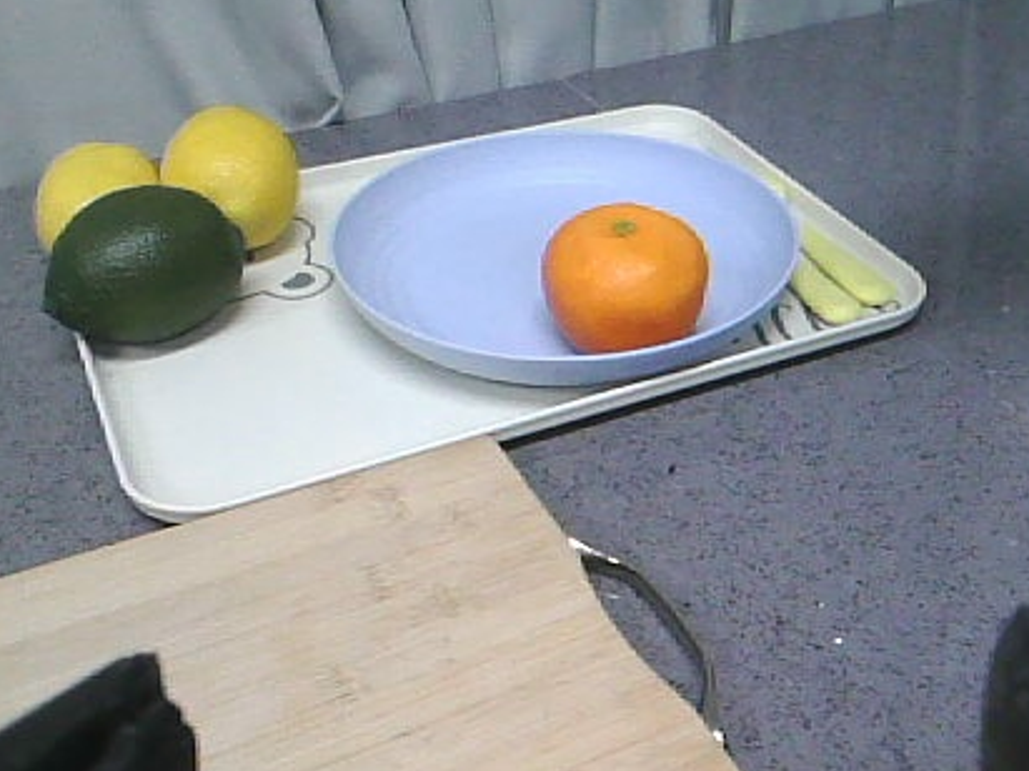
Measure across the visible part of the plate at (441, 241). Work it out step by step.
True size ≈ 21.9 cm
Opposite edges: (336, 257), (797, 257)
Size in the image = 797 − 336 = 461 px
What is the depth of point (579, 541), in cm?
46.3
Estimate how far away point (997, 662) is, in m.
0.105
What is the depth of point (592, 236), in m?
0.530
